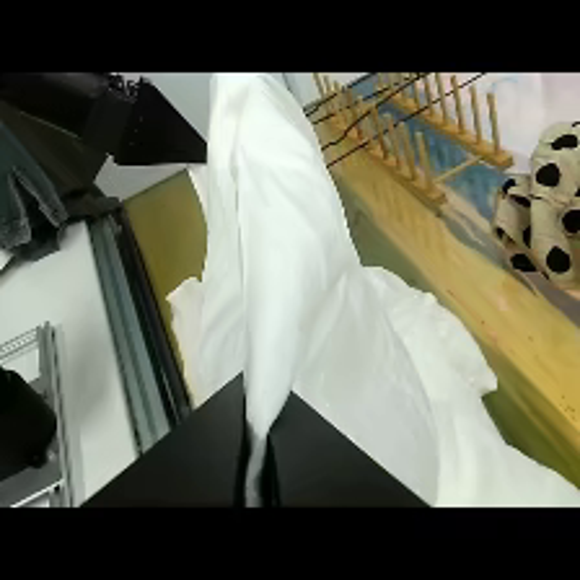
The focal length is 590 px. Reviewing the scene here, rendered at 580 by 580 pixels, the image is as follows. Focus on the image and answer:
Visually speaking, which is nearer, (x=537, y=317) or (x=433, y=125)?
(x=537, y=317)

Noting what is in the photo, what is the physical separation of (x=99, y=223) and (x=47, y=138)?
20.0 centimetres

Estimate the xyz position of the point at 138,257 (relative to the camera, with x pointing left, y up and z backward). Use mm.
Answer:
(184, 100, -966)

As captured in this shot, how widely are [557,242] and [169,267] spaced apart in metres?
0.532

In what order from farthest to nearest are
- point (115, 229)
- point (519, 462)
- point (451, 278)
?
point (115, 229)
point (451, 278)
point (519, 462)

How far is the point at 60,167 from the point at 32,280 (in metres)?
0.249

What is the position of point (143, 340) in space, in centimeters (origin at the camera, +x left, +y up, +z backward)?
(14.7, -2.9, -80.9)

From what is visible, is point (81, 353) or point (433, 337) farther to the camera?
point (81, 353)

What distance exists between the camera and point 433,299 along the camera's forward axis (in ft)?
1.980

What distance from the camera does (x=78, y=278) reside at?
0.972 m

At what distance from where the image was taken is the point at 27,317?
93.6 cm

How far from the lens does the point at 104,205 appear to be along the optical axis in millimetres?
1109

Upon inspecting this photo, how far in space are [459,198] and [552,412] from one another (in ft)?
1.146

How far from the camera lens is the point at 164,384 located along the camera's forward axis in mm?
736

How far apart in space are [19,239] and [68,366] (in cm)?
30.9

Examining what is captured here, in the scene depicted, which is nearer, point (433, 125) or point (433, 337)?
point (433, 337)

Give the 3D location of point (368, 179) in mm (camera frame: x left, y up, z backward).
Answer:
(-175, 208, -885)

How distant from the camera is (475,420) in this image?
533mm

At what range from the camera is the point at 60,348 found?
2.800 ft

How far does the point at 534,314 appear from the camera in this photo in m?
0.618

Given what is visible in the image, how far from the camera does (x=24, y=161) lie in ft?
3.419

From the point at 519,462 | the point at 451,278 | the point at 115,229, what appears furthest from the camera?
the point at 115,229

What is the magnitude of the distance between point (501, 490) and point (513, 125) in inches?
23.86
